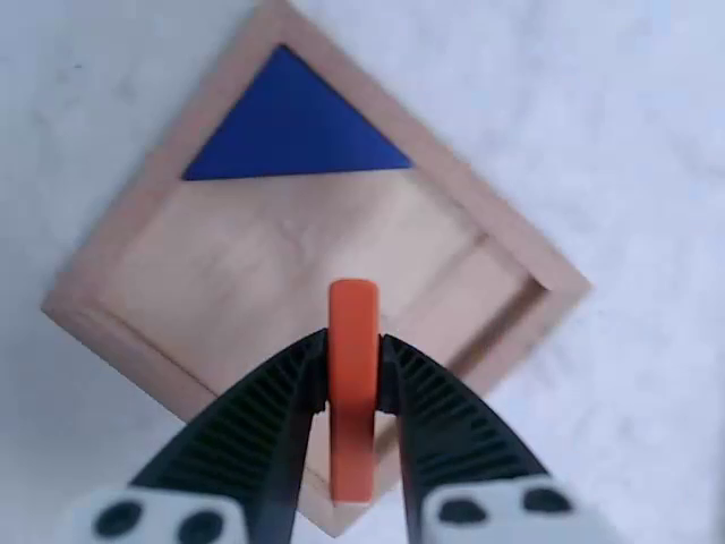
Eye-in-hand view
<question>Camera distance of the surface at (300, 325)? Reply in plain English.</question>
<answer>The camera sees the surface at (300, 325) at a depth of 6.5 inches.</answer>
<question>Depth comparison between the surface at (340, 456) and the surface at (153, 28): which is farther? Reply in plain English.</question>
<answer>Of the two, the surface at (340, 456) and the surface at (153, 28), the farther is the surface at (153, 28).</answer>
<question>Range to the dark blue triangle near (296, 121)? Reply in plain English.</question>
<answer>Measured from the camera, the dark blue triangle near (296, 121) is 5.8 inches away.</answer>
<question>Let me know the depth of the square wooden tray near (135, 215). Reply in plain English.</question>
<answer>The depth of the square wooden tray near (135, 215) is 6.1 inches.</answer>
<question>How far back from the lens is the surface at (540, 340)? Reply in plain English.</question>
<answer>The estimated depth of the surface at (540, 340) from the camera is 6.5 inches.</answer>
<question>How far back from the lens is the surface at (218, 51)? Reply in plain English.</question>
<answer>Measured from the camera, the surface at (218, 51) is 5.7 inches away.</answer>
<question>Does the gap between the lens and the surface at (47, 91) exceed 3 inches?</question>
<answer>yes</answer>
